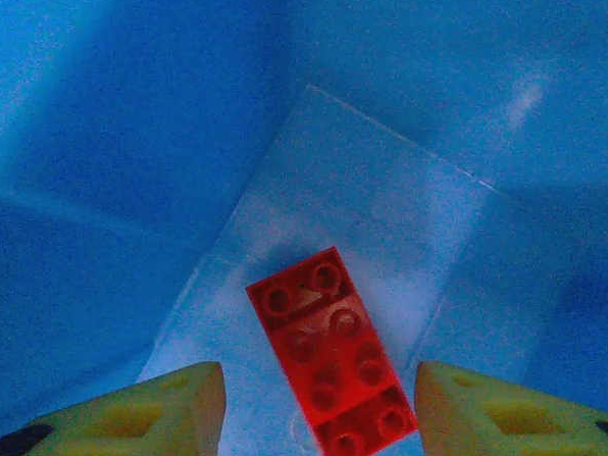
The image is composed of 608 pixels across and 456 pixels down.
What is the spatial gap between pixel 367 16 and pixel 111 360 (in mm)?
111

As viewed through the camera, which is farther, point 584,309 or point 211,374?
point 584,309

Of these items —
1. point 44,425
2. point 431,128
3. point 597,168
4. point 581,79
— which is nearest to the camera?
point 44,425

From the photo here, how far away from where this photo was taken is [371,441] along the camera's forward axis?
0.12 meters

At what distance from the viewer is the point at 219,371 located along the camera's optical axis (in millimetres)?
89

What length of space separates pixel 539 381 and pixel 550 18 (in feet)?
0.40

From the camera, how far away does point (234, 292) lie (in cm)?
14.2

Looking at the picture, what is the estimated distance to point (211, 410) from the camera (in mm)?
82

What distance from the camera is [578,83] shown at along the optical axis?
8.7cm

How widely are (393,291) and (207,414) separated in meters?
0.09

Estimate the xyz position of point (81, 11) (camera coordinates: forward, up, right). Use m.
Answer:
(0.041, 0.022, -0.023)

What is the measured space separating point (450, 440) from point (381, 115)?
109 millimetres

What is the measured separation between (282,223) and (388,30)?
72mm

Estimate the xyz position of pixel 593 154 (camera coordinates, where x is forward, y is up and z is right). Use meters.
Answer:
(0.103, 0.020, 0.077)

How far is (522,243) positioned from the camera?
151 mm

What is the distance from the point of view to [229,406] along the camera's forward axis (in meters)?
0.14

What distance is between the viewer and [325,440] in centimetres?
11.7

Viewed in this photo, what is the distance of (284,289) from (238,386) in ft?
0.14

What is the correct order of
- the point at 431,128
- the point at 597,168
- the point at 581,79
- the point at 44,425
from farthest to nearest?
the point at 431,128
the point at 597,168
the point at 581,79
the point at 44,425

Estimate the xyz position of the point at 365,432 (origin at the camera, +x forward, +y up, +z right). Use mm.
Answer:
(119, -62, 19)

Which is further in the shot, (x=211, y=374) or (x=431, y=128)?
(x=431, y=128)

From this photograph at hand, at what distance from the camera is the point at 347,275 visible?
125 millimetres

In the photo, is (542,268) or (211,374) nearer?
(211,374)
